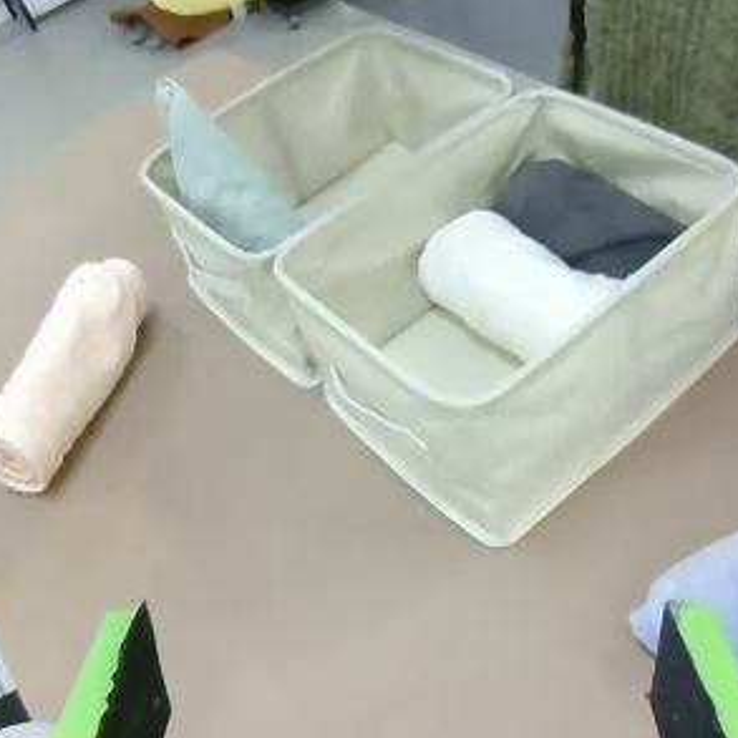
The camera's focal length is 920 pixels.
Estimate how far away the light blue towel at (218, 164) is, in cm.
77.8
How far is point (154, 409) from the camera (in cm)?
77.6
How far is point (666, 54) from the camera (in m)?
0.647
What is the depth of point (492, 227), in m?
0.696
